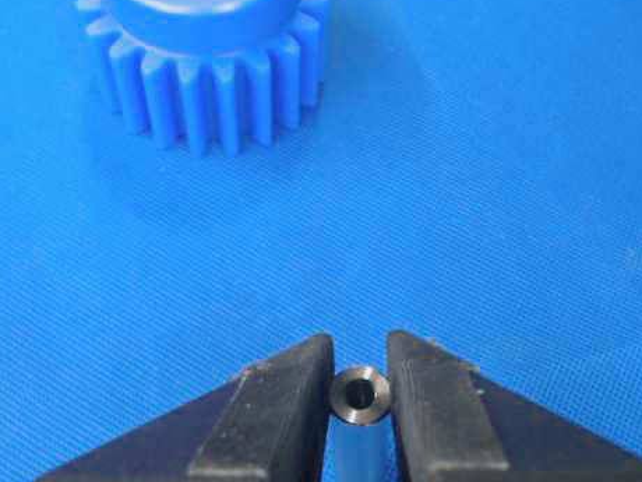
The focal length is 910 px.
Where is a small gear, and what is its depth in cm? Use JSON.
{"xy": [205, 62], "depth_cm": 22.4}
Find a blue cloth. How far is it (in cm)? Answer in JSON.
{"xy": [553, 178], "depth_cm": 25.1}
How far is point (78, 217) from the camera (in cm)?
23.4
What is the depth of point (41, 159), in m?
0.242
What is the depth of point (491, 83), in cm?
26.7
